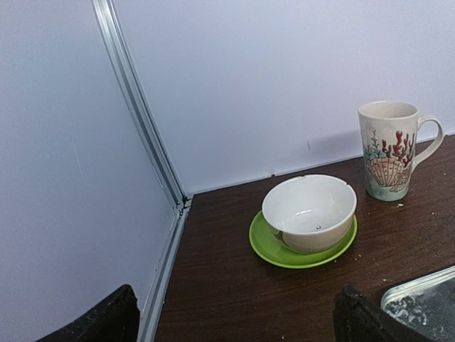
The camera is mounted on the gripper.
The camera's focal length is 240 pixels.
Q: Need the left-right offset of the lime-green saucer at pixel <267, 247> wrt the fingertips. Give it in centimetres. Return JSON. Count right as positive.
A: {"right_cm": 4.3}
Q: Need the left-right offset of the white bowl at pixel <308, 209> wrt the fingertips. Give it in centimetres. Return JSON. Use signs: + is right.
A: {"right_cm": 10.4}
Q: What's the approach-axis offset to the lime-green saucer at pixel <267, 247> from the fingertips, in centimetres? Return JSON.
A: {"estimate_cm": 18.0}
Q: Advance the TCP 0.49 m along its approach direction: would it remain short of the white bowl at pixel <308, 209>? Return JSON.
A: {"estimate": false}
